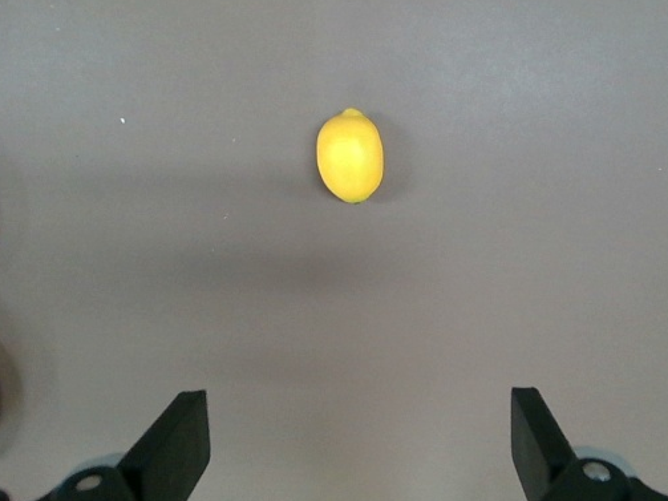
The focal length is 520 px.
Relative to the TCP, is the lemon off to the right? Answer yes or no.
No
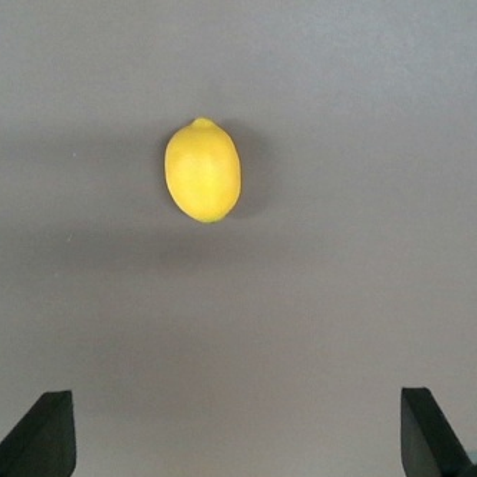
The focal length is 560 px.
Relative to the TCP, is the lemon off to the right? Answer yes or no.
No
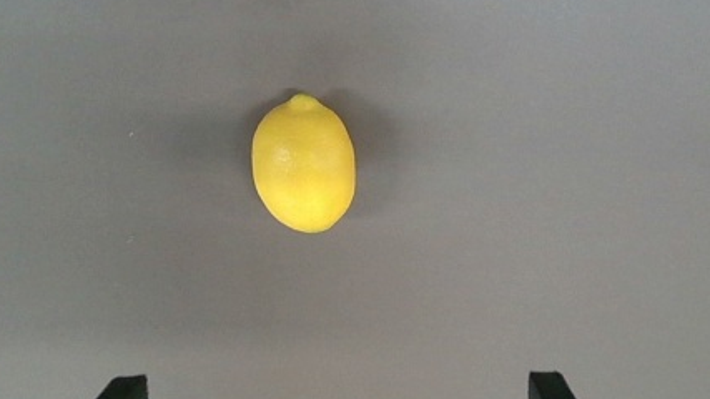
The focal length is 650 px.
Relative to the TCP, is the lemon off to the right? Answer yes or no.
No
